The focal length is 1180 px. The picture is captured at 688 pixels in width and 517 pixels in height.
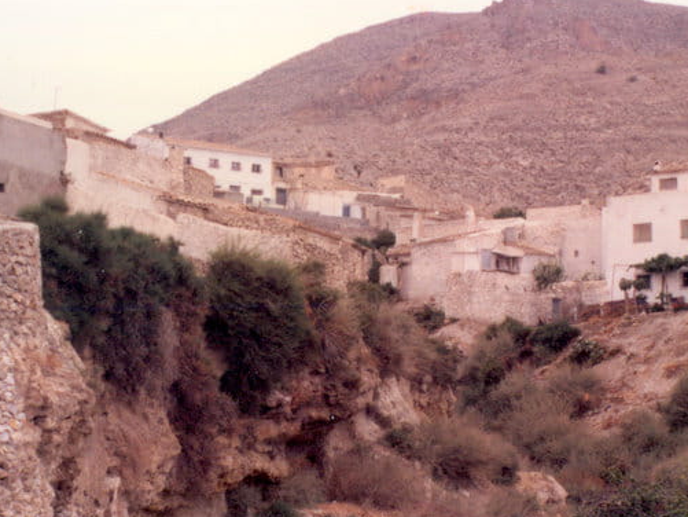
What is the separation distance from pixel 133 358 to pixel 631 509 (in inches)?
348

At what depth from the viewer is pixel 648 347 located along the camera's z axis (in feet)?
116

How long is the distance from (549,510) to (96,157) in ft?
39.2

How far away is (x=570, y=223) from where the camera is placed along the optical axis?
46.4 meters

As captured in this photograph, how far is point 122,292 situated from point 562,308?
27992 mm

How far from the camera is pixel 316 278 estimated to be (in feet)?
70.0

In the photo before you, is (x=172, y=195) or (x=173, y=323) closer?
(x=173, y=323)

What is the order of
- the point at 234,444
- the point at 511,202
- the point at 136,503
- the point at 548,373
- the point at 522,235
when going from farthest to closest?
the point at 511,202 → the point at 522,235 → the point at 548,373 → the point at 234,444 → the point at 136,503

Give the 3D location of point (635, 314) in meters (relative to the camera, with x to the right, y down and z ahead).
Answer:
(9.46, 1.81, 38.49)

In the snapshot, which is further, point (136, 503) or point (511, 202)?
point (511, 202)

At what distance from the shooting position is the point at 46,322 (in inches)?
502

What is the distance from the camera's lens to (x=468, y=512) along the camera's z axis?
21.0m

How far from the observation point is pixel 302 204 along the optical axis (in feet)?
186

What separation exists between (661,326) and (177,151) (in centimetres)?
1571

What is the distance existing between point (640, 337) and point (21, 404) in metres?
27.7

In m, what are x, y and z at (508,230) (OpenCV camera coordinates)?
(6.56, -1.12, 47.09)

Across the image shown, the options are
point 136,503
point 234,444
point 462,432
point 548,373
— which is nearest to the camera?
point 136,503

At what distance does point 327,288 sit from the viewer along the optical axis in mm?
21684

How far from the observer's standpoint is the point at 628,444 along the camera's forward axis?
1179 inches

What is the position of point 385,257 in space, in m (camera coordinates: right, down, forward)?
(1.60, -0.03, 46.05)

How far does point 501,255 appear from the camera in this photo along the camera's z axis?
141ft

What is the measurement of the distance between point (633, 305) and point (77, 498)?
29.1 m
